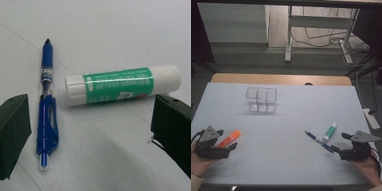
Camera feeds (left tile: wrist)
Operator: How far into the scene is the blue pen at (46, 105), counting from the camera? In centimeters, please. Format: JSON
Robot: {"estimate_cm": 13.9}
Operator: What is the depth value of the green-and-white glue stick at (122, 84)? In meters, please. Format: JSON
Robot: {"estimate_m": 0.144}
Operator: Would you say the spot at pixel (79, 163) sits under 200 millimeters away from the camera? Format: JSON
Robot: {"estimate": true}
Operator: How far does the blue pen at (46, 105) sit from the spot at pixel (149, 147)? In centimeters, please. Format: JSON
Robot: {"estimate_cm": 8.6}
